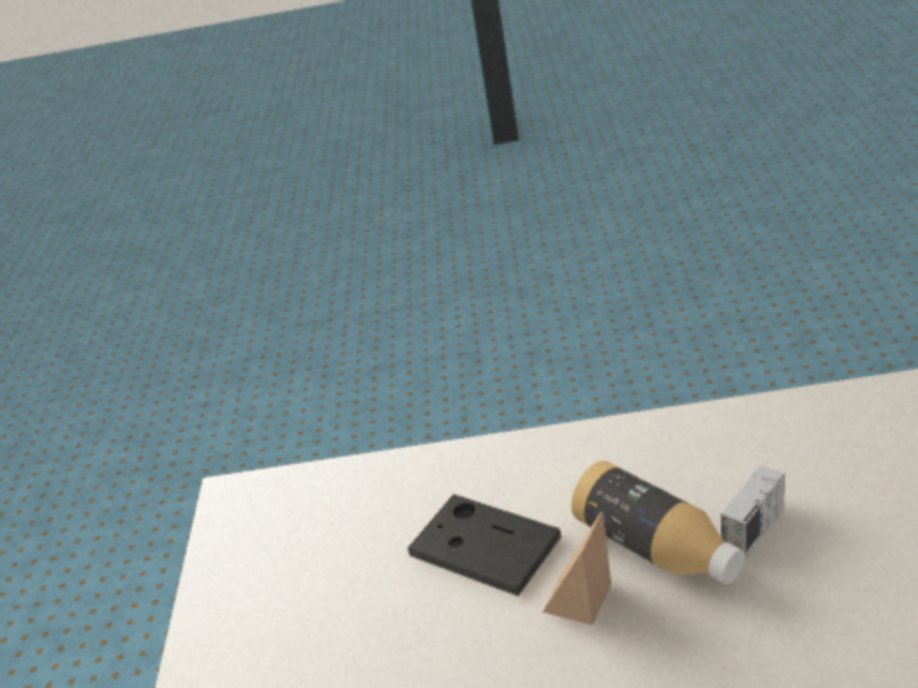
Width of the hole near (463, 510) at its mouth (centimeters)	2
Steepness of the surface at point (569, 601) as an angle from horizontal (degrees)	90
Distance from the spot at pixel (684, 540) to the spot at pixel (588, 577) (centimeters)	8
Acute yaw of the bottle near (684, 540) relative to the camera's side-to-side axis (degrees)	47
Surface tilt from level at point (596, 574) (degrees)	90
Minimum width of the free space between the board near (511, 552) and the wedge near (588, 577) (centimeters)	2
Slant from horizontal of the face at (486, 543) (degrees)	0
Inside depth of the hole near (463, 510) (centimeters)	1
